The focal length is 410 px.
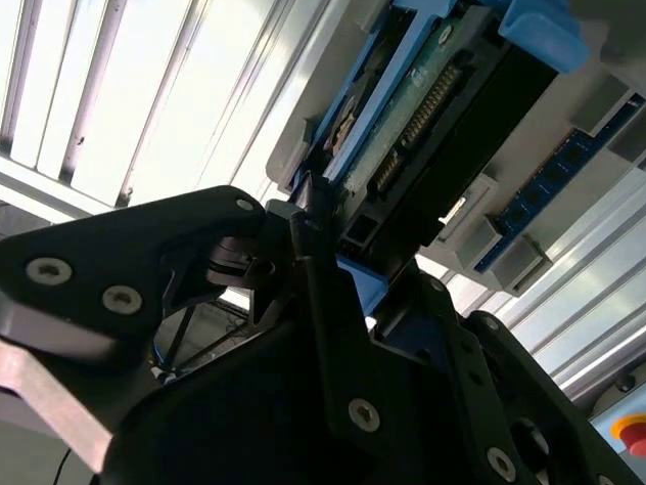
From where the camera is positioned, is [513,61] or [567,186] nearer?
[513,61]

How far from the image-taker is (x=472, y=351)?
94mm

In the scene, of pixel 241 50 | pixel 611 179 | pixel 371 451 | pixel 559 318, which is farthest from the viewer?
pixel 559 318

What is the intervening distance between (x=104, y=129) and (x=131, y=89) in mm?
34

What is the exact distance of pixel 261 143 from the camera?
0.27 m

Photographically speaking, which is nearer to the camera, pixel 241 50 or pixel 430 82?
pixel 430 82

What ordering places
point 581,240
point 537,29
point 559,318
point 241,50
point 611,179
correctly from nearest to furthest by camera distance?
point 537,29, point 241,50, point 611,179, point 581,240, point 559,318

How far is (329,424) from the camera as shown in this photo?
0.200 ft

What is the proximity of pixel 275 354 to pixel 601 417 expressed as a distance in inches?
15.97

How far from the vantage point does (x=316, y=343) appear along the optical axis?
0.245 ft

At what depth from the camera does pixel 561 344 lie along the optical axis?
14.09 inches

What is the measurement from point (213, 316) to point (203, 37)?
1.34 metres

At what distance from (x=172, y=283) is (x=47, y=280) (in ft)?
0.10

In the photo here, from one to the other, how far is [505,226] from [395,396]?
0.22 m

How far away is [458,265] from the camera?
0.984ft

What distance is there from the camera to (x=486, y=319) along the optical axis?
120mm

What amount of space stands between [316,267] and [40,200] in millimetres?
280

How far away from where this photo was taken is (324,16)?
225 millimetres

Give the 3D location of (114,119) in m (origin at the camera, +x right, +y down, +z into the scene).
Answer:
(-0.134, -0.079, 0.258)

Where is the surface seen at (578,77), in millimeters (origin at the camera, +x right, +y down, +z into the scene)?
(147, -95, 230)

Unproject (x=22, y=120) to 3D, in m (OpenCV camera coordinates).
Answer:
(-0.194, -0.079, 0.259)

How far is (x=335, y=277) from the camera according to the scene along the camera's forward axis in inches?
3.73

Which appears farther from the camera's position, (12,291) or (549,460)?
(549,460)
